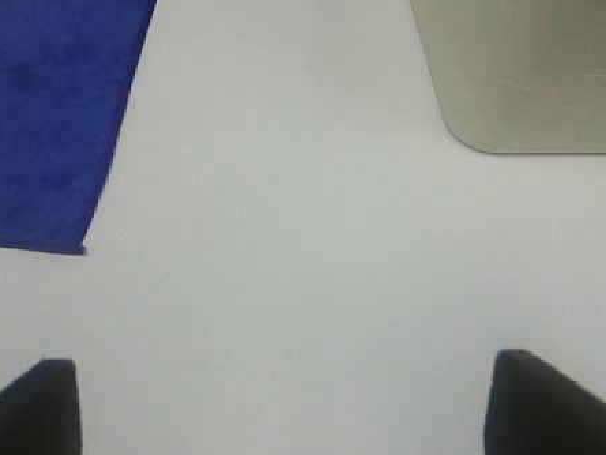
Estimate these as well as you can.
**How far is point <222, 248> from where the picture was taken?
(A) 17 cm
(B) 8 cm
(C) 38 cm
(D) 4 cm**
C

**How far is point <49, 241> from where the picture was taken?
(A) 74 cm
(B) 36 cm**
B

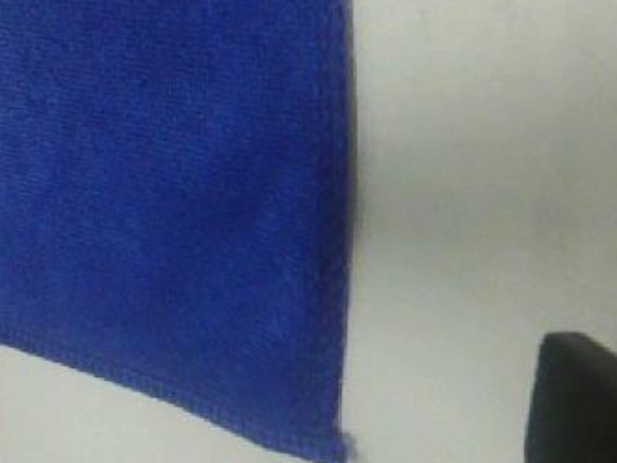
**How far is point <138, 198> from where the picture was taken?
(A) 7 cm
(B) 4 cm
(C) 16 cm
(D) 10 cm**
C

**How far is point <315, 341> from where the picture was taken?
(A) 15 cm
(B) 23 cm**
A

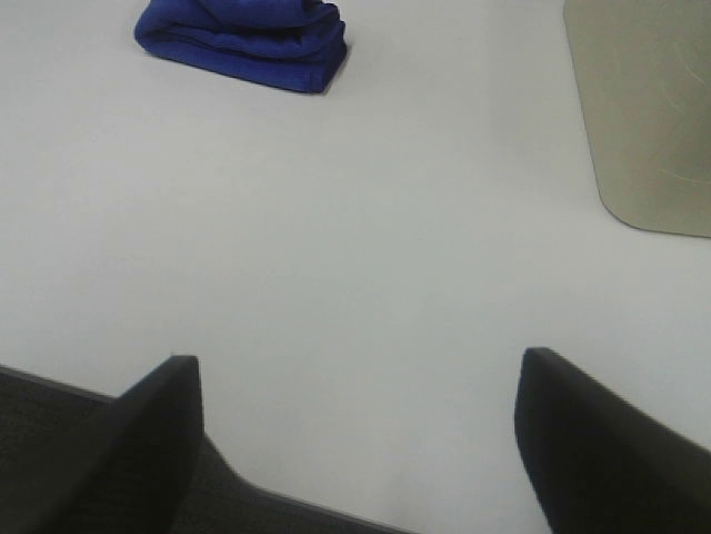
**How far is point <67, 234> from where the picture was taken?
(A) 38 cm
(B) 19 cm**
A

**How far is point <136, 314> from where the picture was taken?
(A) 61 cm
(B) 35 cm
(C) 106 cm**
B

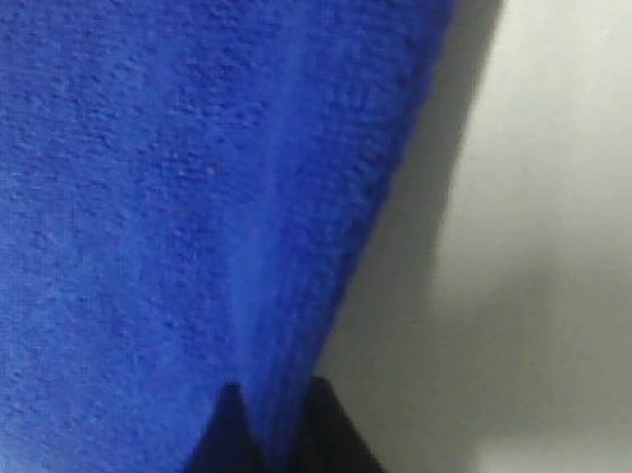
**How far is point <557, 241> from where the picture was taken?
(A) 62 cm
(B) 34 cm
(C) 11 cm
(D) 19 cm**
C

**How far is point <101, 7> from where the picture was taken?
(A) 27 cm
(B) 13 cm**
B

